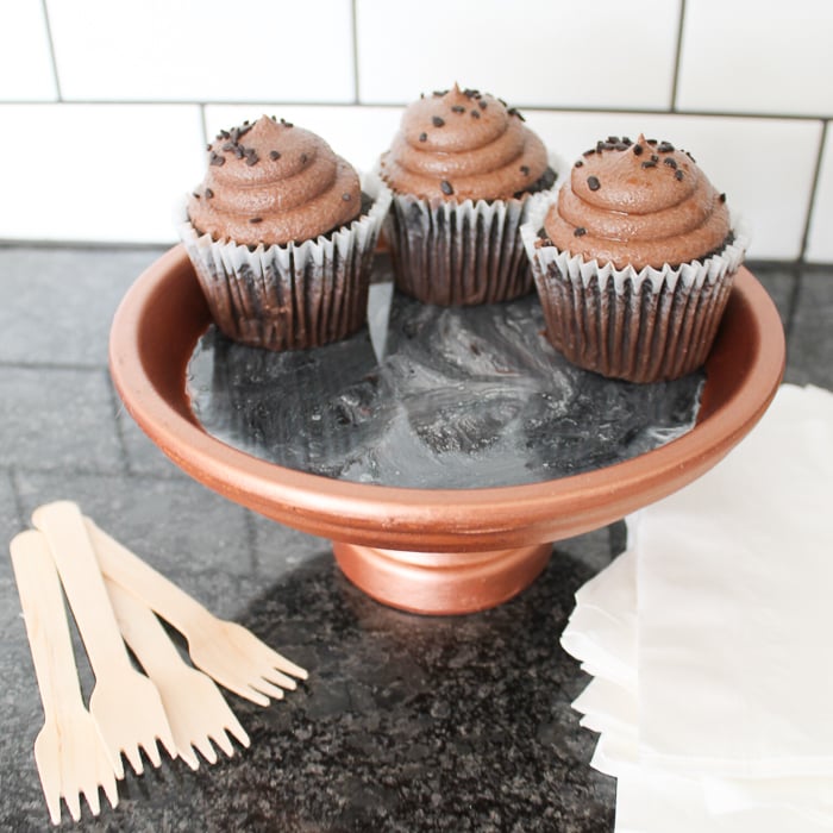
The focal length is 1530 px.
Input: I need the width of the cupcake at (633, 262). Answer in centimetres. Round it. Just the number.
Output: 7
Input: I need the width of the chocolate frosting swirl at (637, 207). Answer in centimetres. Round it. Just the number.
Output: 5
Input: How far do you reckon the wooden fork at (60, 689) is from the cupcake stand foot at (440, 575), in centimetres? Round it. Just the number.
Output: 12
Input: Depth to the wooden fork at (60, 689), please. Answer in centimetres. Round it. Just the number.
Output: 45
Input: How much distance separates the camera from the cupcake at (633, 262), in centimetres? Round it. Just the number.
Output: 47
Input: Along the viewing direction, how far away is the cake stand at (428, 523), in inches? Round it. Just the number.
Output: 16
